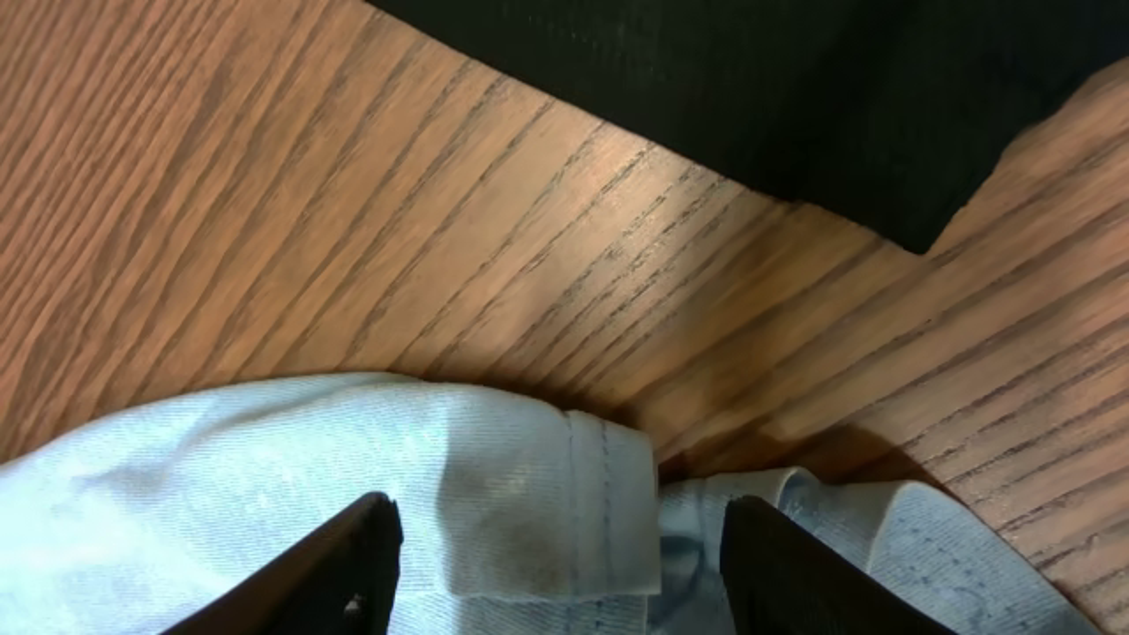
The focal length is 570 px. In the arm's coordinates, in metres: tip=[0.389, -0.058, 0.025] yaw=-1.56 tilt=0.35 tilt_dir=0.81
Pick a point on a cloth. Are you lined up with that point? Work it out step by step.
Cloth: pixel (166, 496)
Going straight down, the gripper lands at: (565, 510)
Offset right in the image ≈ -0.107 m
Offset up in the image ≈ -0.020 m, ignoring height (the point only appears above the landing spot because of the viewpoint)
Image right, in the arm's axes = (cos(yaw), sin(yaw)) = (cos(-1.56), sin(-1.56)) = (0.011, -1.000)
Image up, in the arm's axes = (-sin(yaw), cos(yaw)) = (1.000, 0.011)
Move = offset right * image right + offset up * image up = -0.107 * (0.011, -1.000) + (-0.020) * (1.000, 0.011) = (-0.021, 0.107) m
Target = tip + move = (0.389, -0.058) + (-0.021, 0.107) = (0.368, 0.049) m
Distance to move = sqrt((-0.021)^2 + 0.107^2) = 0.109 m
Lined up (within 0.02 m)? 0.109 >= 0.02, so no
